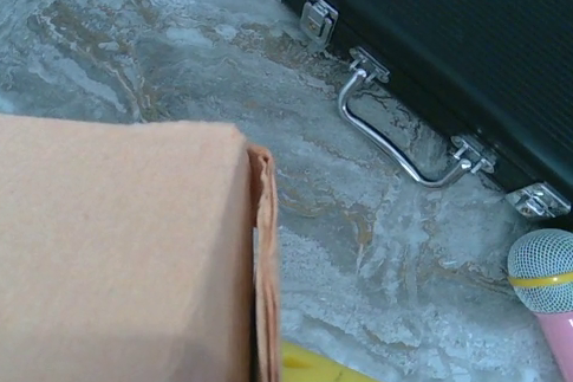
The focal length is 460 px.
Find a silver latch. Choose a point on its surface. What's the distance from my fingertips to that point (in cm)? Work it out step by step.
Where the fingertips would meet: at (246, 369), depth ≈ 9.3 cm
Silver latch: at (538, 202), depth ≈ 30.0 cm
Forward = object depth − fingertip depth = 30.0 − 9.3 = 20.7 cm
Right of the fingertips ≈ 19.3 cm
Down from the fingertips ≈ -3.0 cm
Distance = √(forward² + right² + down²) = √(20.7² + 19.3² + (-3.0)²) = 28.5 cm
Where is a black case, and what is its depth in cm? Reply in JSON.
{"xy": [480, 15], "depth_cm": 29.6}
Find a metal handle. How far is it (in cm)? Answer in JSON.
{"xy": [464, 164], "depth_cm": 31.3}
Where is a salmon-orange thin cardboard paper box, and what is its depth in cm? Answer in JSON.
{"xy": [65, 283], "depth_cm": 6.4}
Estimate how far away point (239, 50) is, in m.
0.363
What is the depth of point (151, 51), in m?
0.364
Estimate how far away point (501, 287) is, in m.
0.323
